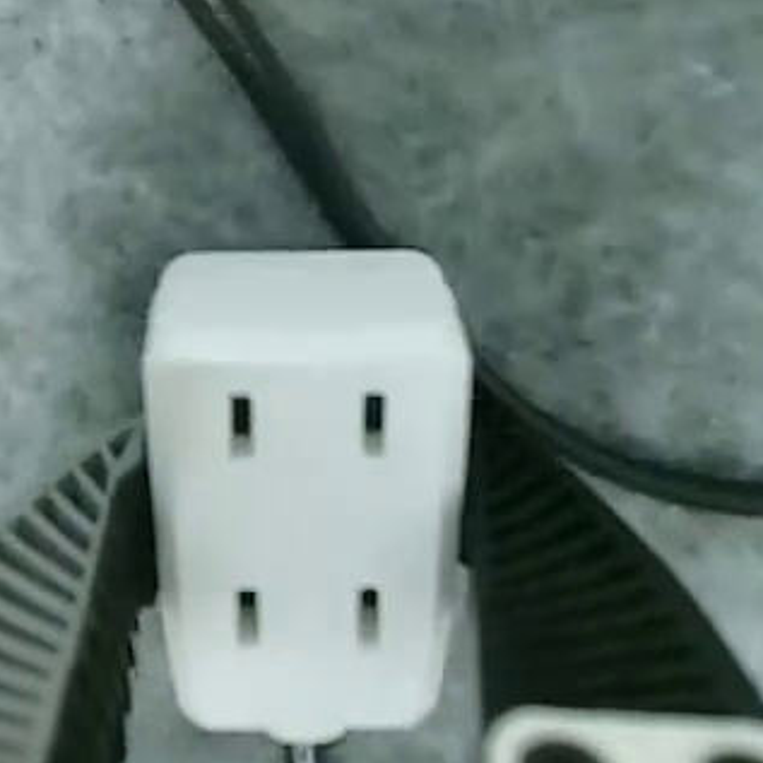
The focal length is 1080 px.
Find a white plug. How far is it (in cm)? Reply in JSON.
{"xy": [306, 376], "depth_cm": 9.6}
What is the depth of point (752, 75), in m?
0.12
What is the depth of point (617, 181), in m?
0.12
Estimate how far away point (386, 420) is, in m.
0.10
